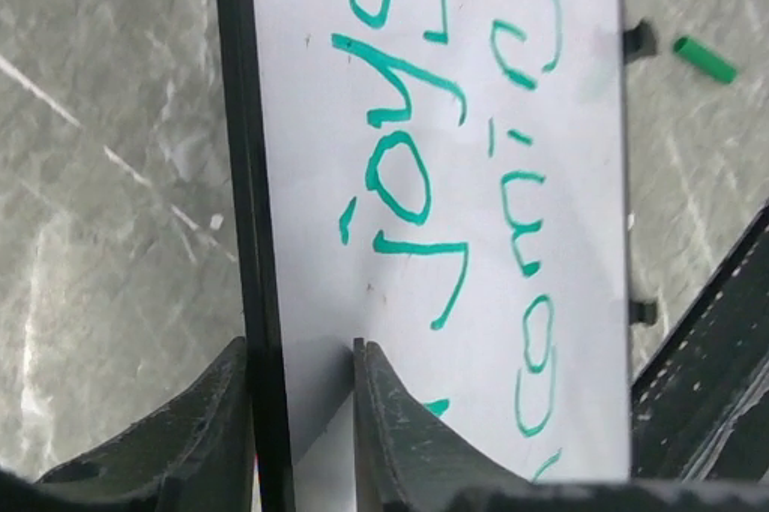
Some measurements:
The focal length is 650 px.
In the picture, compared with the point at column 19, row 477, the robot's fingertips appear higher.
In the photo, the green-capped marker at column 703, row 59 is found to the right of the gripper.
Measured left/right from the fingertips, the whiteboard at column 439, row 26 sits 0.04 meters to the right.
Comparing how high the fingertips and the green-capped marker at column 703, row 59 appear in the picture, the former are lower.
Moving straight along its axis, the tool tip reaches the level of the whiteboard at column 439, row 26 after 0.10 meters.
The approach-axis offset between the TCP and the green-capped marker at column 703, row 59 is 0.27 meters.
